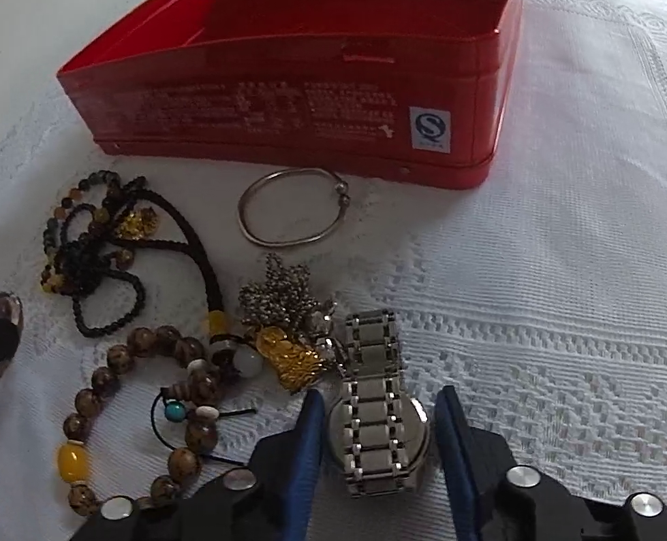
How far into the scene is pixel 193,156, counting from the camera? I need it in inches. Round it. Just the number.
8
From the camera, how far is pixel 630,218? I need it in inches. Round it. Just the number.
5
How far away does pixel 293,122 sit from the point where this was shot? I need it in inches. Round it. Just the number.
7
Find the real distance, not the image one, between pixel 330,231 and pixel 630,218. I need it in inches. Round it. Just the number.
5
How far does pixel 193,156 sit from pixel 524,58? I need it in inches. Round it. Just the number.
8
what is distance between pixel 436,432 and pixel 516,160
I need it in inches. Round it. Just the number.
5
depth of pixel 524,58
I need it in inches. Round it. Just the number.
8
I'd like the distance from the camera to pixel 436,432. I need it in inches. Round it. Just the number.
4
